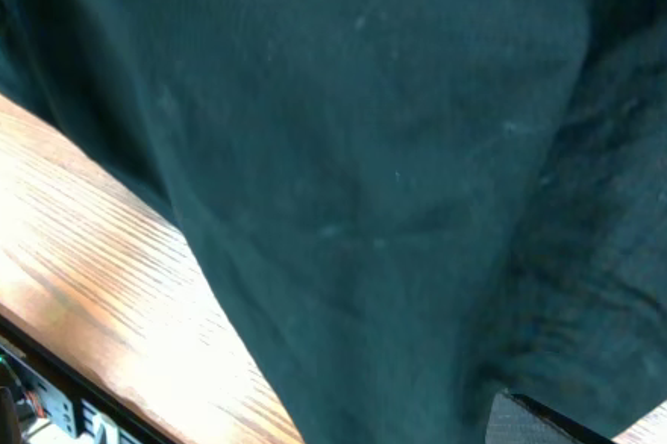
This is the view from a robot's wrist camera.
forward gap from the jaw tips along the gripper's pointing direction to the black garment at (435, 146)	11.3 centimeters
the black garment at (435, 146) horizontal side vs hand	Right
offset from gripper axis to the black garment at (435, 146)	6.5 centimeters right and 2.4 centimeters up
